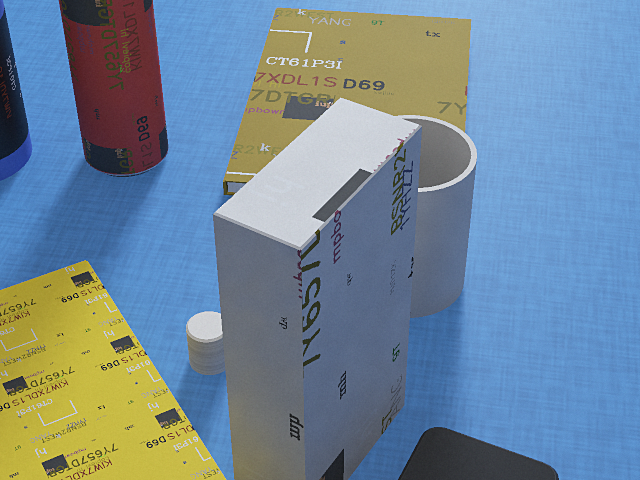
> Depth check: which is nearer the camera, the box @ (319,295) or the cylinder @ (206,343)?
the box
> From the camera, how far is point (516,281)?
around 66.2 cm
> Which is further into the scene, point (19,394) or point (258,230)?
point (19,394)
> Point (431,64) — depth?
around 81.3 cm
